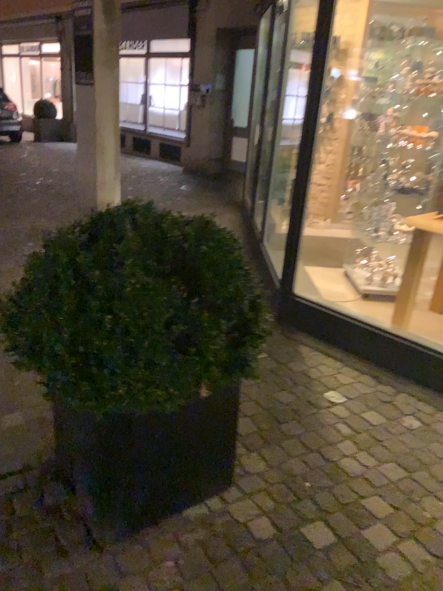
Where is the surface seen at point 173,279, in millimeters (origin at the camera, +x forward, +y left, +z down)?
(1389, 135, -27)

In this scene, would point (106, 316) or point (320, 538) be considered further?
point (320, 538)

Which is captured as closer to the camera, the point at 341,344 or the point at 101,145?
the point at 341,344

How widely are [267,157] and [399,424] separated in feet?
8.30

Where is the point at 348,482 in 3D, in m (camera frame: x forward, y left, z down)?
(1.88, -0.49, 0.74)

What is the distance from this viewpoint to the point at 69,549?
60.4 inches

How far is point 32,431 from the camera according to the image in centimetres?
204

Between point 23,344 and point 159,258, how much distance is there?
18.0 inches

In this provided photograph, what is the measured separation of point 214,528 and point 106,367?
2.46 feet

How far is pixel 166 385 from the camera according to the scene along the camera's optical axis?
1310mm

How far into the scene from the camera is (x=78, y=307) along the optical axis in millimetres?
1295

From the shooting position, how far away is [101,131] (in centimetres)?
438

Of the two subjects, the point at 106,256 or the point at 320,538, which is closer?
the point at 106,256

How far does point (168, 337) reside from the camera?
139 centimetres

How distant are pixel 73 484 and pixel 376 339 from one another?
175 cm

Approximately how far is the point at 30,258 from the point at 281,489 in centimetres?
121

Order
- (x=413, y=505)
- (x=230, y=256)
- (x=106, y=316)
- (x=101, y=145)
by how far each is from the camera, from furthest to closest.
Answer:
(x=101, y=145) → (x=413, y=505) → (x=230, y=256) → (x=106, y=316)

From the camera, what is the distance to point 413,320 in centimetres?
331

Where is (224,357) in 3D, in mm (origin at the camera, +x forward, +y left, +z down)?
(1395, -9, 196)

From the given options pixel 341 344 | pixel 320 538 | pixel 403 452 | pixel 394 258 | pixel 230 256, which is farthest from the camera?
pixel 394 258

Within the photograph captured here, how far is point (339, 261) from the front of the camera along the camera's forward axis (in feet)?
14.9

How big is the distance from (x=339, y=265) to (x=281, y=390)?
2262 millimetres

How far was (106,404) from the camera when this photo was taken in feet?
4.25
